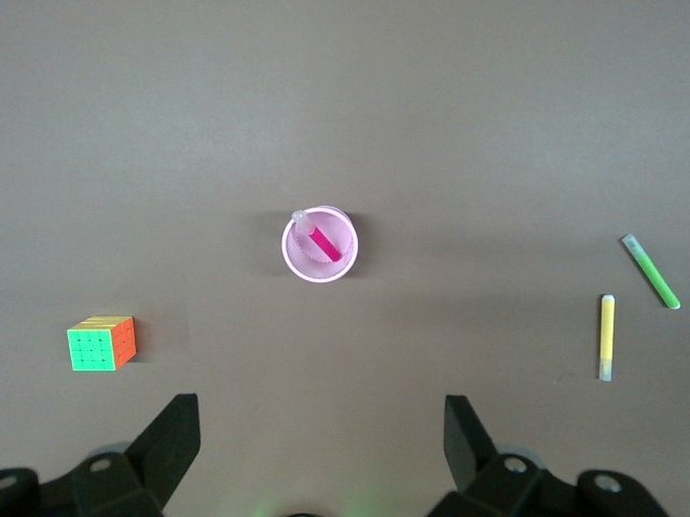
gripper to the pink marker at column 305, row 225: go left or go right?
Left

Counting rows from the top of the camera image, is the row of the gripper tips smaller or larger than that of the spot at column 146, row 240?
Larger

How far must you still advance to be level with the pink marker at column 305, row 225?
329 mm

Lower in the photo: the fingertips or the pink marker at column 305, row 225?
The fingertips

